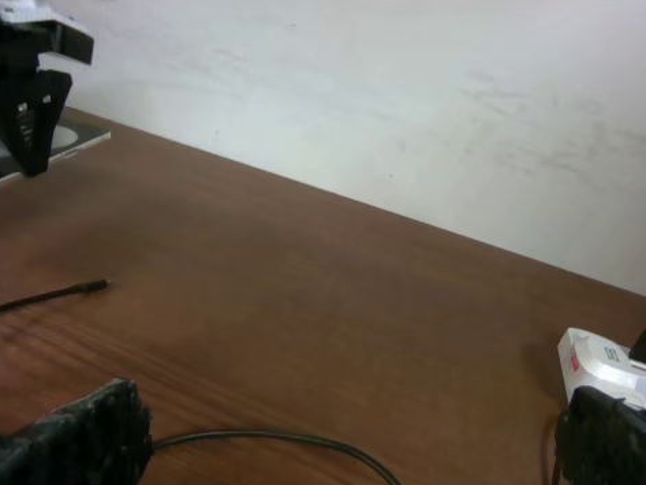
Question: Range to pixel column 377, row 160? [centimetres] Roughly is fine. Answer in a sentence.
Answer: Pixel column 377, row 160 sits 61 centimetres from the camera.

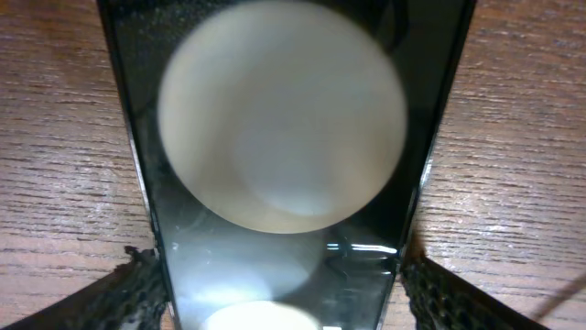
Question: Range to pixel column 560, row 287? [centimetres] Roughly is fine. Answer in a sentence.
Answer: Pixel column 560, row 287 sits 10 centimetres from the camera.

